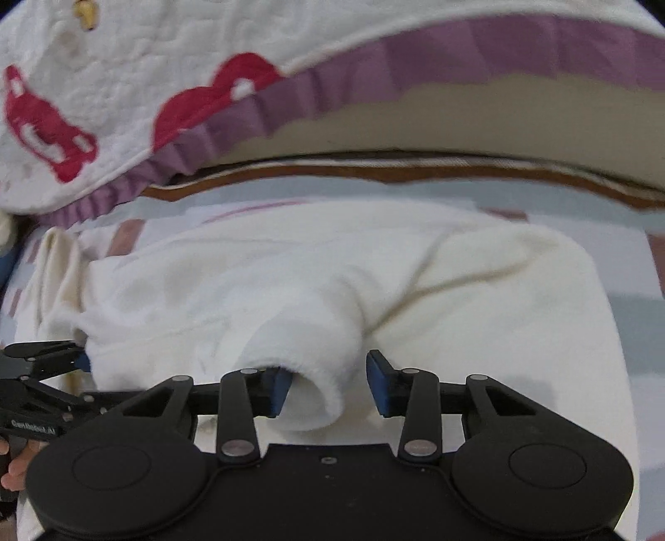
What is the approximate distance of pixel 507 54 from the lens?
129 millimetres

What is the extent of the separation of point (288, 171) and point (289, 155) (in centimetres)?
1.6

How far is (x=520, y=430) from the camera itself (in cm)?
5.3

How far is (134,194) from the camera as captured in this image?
357 millimetres

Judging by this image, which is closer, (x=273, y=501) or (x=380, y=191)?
(x=273, y=501)

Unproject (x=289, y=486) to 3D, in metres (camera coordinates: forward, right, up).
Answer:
(0.044, -0.007, -0.034)

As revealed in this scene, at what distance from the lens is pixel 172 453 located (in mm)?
47

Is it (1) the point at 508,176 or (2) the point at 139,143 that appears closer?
(1) the point at 508,176

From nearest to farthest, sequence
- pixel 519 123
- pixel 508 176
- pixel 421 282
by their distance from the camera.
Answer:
pixel 421 282
pixel 519 123
pixel 508 176

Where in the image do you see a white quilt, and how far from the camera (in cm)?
(124, 83), 20.9 cm

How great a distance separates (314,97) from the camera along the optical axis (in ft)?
0.683

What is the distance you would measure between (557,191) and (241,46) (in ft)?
0.942

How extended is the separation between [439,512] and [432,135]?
25.5 cm

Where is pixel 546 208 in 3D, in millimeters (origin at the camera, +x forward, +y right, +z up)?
(202, 179, 64)

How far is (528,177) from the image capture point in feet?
0.715

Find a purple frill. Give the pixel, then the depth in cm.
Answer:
(374, 66), 17.2 cm

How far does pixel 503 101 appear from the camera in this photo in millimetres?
169

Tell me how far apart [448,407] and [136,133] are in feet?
1.269

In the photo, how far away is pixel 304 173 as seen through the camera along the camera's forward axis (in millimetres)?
284
